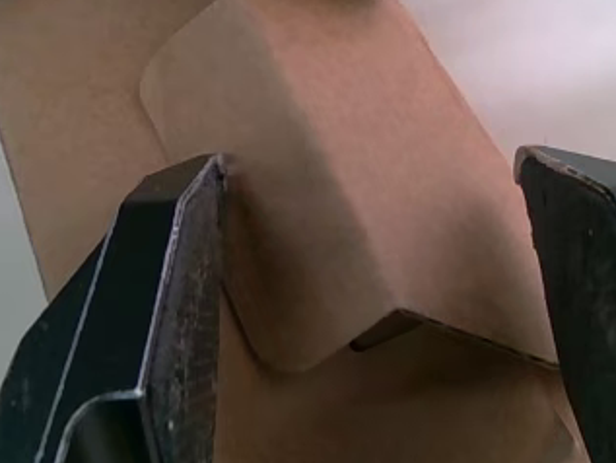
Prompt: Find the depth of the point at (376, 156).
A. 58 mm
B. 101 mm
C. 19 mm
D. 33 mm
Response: B. 101 mm

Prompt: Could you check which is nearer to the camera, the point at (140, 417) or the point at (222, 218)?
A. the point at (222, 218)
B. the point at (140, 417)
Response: B. the point at (140, 417)

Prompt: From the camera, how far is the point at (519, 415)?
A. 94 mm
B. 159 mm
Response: A. 94 mm

